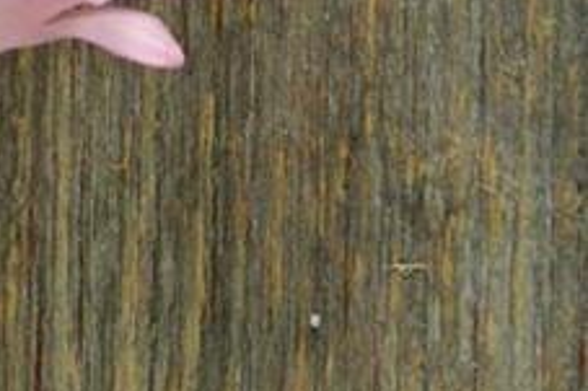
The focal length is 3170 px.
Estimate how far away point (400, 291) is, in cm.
50.8
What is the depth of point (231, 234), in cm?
50.7
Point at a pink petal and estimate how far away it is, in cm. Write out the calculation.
Location: (123, 34)
Opposite edges: (55, 19), (182, 50)
Size in pixels = sqrt((182 - 55)^2 + (50 - 19)^2) = 131 px
Physical size: about 1.9 cm
Distance = focal length * physical size / size in pixels = 3170 * 1.9 / 131 = 46.0 cm
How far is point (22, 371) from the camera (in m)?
0.51
